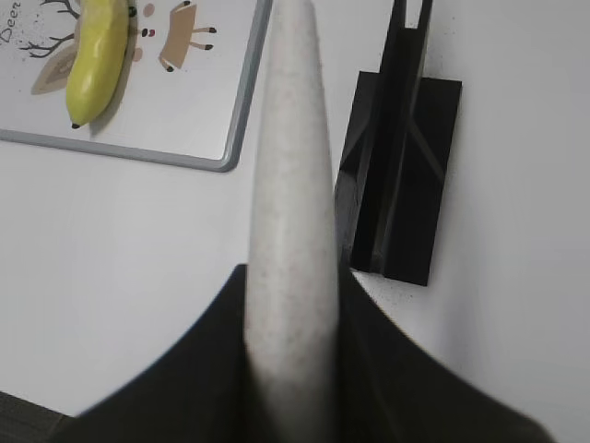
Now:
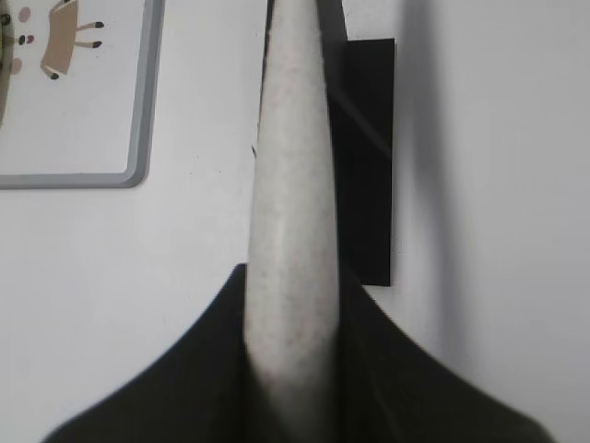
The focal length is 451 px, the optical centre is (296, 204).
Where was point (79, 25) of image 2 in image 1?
[195, 27]
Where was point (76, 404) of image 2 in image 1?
[160, 338]
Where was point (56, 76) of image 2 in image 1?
[171, 69]
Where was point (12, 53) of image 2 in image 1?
[135, 43]
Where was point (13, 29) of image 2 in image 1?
[137, 21]
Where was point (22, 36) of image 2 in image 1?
[145, 29]
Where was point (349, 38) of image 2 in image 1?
[424, 75]
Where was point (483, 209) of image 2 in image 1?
[513, 235]
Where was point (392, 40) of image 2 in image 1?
[459, 82]
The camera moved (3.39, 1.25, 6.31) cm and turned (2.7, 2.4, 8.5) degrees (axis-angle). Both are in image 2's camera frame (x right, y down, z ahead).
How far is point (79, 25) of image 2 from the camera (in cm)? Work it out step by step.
Same point in image 1: (195, 27)
Lens distortion: small
Without the rotation = (195, 27) rotated by (-2.7, -2.4, -8.5) degrees = (153, 67)
Disparity in x = 153 - 79 = 74 px
Pixels from centre = 153 - 296 = -143 px
Depth = (focal length · move right - pixels from centre · move ahead) / disparity = (451 · 3.39 - (-143) · 6.31) / 74 = (1528.89 - (-902.33)) / 74 = 2431.22 / 74 = 32.9 cm
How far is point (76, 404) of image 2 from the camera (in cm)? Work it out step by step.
Same point in image 1: (160, 338)
Lens distortion: small
Without the rotation = (160, 338) rotated by (-2.7, -2.4, -8.5) degrees = (160, 384)
Disparity in x = 160 - 76 = 84 px
Pixels from centre = 160 - 296 = -136 px
Depth = (focal length · move right - pixels from centre · move ahead) / disparity = (451 · 3.39 - (-136) · 6.31) / 84 = (1528.89 - (-858.16)) / 84 = 2387.05 / 84 = 28.4 cm
